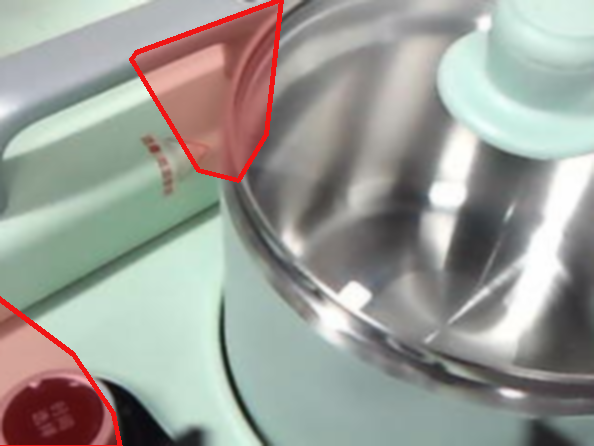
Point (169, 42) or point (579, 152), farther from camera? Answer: Point (169, 42).
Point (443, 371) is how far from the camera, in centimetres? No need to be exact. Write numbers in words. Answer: Eighteen centimetres.
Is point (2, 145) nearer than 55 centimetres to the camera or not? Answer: Yes.
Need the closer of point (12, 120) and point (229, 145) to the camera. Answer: Point (229, 145).
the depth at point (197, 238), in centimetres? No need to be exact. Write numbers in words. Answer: Thirty-one centimetres.
